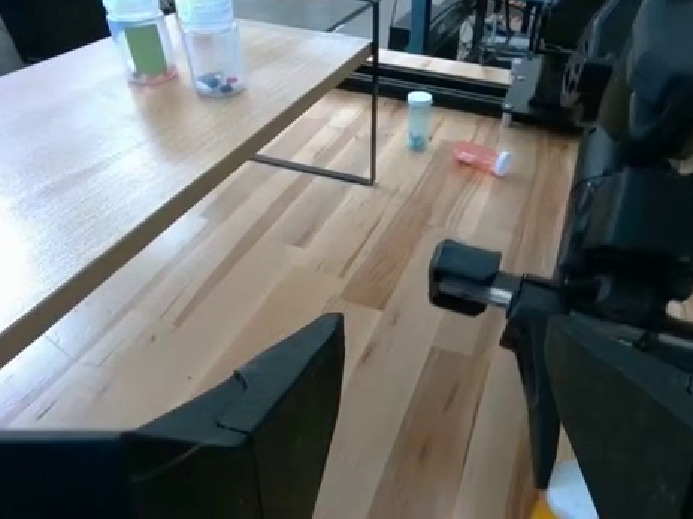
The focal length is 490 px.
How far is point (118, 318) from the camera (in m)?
0.354
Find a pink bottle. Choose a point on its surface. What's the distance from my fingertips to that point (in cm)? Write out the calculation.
Where the fingertips would meet: pixel (455, 339), depth ~ 11.0 cm
Pink bottle: pixel (478, 155), depth ~ 53.8 cm
Ahead = object depth - fingertip depth = 53.8 - 11.0 = 42.8 cm
Right of the fingertips ~ 6.5 cm
Down from the fingertips ~ -12.9 cm
Distance = sqrt(ahead**2 + right**2 + down**2) = sqrt(42.8**2 + 6.5**2 + (-12.9)**2) = 45.2 cm
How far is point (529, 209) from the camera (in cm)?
48.4
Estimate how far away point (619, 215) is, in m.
0.204
